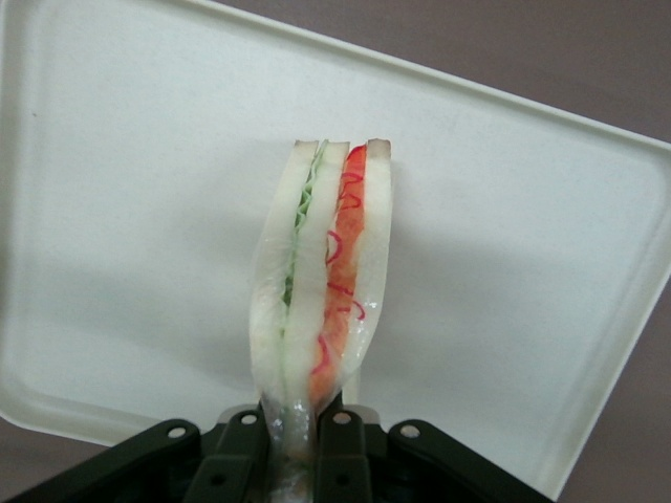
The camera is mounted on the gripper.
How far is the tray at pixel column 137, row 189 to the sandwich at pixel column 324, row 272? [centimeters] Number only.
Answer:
14.0
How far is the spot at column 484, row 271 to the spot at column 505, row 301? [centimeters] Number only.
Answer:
2.4
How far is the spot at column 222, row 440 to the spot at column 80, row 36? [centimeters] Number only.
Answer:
21.8
